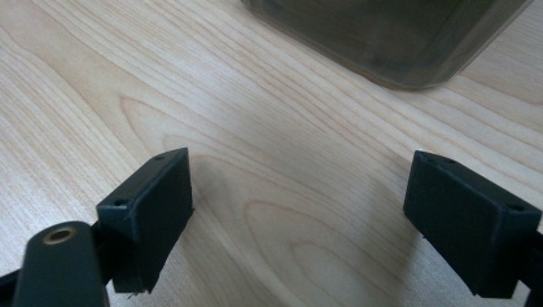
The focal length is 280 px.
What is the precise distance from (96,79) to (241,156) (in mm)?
81

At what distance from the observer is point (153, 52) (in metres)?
0.139

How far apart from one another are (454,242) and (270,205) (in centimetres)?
5.6

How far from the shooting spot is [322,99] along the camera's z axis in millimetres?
126

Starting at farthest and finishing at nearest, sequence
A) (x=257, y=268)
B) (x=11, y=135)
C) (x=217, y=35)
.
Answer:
(x=217, y=35)
(x=11, y=135)
(x=257, y=268)

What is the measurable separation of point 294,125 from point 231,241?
0.053 metres

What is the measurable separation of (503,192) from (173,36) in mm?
148

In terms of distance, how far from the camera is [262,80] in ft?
0.428

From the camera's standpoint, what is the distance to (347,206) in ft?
0.336

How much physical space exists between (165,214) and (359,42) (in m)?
0.104

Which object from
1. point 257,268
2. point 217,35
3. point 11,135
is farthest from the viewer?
point 217,35

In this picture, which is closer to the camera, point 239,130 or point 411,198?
point 411,198

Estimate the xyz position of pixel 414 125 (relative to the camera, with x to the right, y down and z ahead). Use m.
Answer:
(0.061, -0.012, 0.119)

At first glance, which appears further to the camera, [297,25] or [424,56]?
[297,25]

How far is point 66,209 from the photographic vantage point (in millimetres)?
101

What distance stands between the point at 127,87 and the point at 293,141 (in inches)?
3.16

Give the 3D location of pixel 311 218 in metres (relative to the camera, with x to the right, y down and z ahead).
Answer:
(0.014, 0.023, 0.100)

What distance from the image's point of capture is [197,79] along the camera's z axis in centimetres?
13.1

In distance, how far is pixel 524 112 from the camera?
12.3cm

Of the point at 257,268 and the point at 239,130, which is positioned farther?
the point at 239,130

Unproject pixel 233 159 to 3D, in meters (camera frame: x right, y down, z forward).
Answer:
(-0.015, 0.003, 0.111)

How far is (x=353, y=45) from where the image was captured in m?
0.125

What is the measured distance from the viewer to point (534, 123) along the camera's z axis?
120mm
